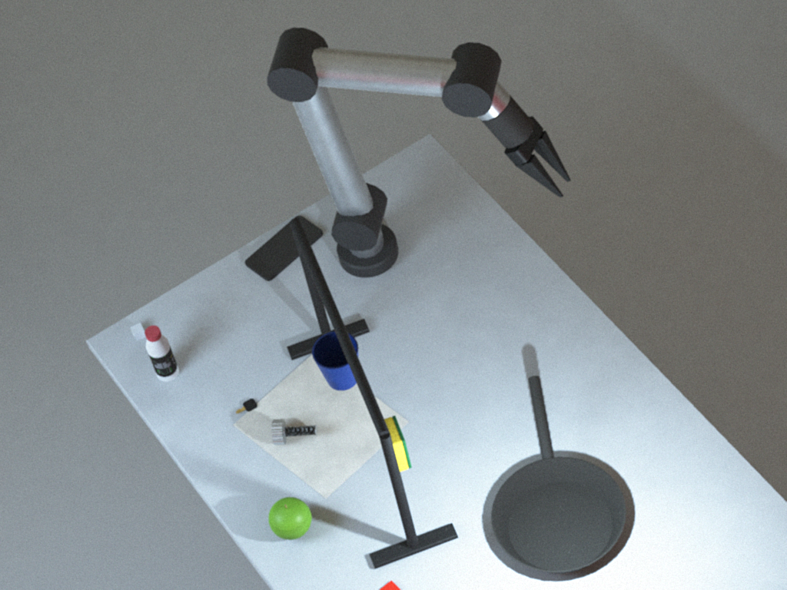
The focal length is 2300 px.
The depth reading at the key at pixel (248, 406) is 4.37 metres.
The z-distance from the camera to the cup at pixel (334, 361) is 4.06 metres.
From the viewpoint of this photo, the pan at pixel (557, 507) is 4.14 metres away.
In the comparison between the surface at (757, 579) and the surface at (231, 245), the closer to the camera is the surface at (757, 579).
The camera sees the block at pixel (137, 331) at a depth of 4.50 metres.
